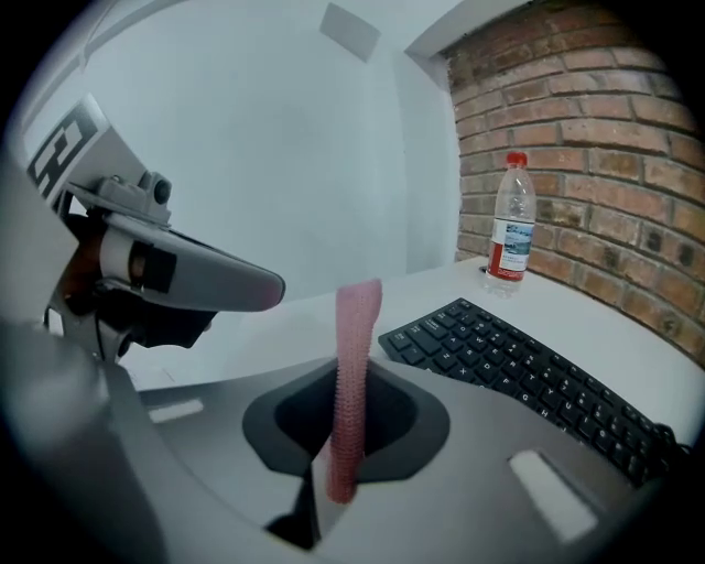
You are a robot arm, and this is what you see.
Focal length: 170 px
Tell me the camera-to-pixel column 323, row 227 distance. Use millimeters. 457 mm
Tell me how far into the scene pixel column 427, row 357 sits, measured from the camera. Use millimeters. 122 mm
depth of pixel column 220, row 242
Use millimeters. 398 mm
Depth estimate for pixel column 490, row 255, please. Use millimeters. 225 mm
